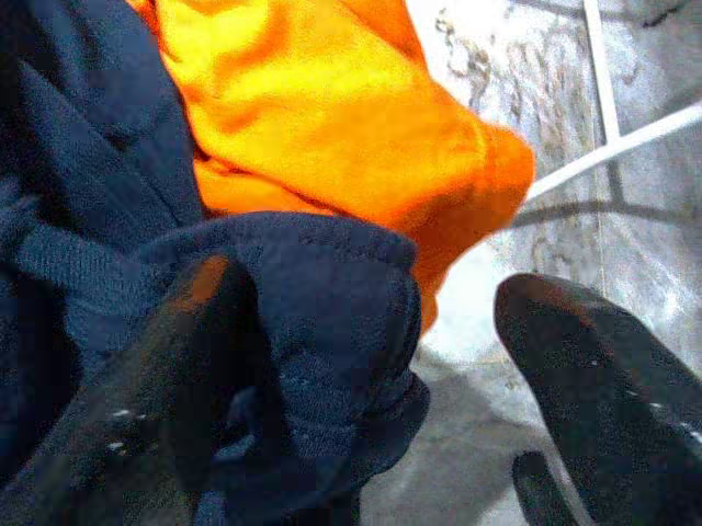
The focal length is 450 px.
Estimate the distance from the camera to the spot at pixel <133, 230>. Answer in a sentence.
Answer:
The spot at pixel <133, 230> sits about 11.9 cm away.
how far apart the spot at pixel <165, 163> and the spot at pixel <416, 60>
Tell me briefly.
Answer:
Roughly 9.4 cm.
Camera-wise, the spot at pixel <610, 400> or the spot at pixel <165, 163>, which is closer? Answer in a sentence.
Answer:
It's the spot at pixel <610, 400>.
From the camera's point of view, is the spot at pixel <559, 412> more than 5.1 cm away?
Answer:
Yes.
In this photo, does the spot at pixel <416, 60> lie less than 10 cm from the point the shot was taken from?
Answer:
No.
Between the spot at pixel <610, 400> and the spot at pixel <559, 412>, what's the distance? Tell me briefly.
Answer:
Estimated: 1.6 cm.
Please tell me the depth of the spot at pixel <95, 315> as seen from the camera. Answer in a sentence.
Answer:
It's about 9.8 cm away.
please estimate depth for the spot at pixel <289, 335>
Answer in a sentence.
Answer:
Its depth is about 9.4 cm.
